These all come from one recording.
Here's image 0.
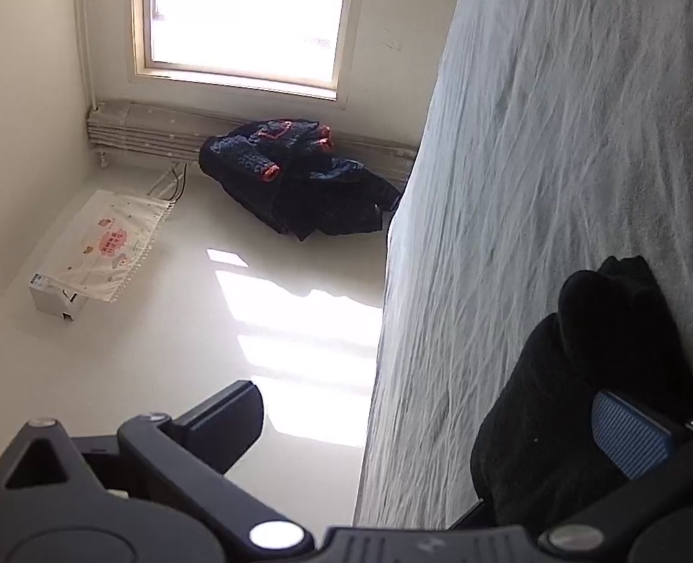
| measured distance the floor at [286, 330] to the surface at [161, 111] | 168 centimeters |
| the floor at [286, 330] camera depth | 249 centimeters |
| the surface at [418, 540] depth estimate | 6 centimeters |
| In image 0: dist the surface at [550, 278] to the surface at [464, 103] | 62 centimeters |
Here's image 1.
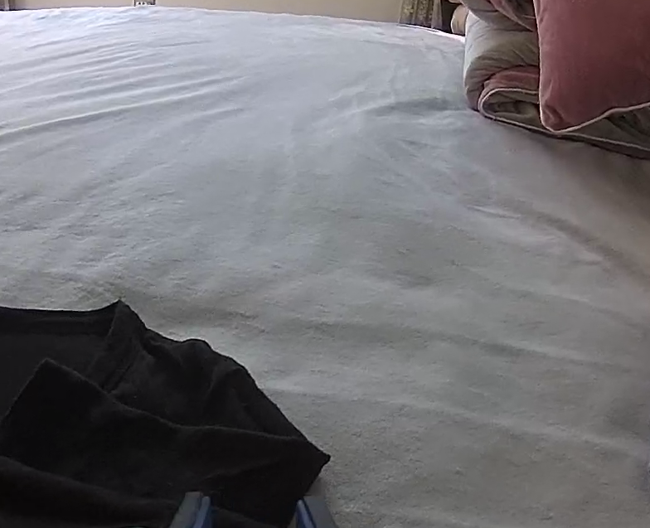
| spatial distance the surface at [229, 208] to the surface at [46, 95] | 36 centimeters |
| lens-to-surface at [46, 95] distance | 62 centimeters |
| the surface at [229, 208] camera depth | 41 centimeters |
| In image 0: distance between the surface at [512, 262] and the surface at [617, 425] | 28 centimeters |
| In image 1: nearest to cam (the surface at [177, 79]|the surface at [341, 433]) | The surface at [341, 433] |
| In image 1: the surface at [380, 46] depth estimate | 98 centimeters |
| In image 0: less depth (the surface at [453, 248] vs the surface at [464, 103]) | The surface at [453, 248] |
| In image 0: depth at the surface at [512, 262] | 38 centimeters |
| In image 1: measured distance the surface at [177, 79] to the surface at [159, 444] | 58 centimeters |
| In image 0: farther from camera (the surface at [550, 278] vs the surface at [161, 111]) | The surface at [161, 111] |
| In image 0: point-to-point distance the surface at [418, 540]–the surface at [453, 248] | 65 centimeters |
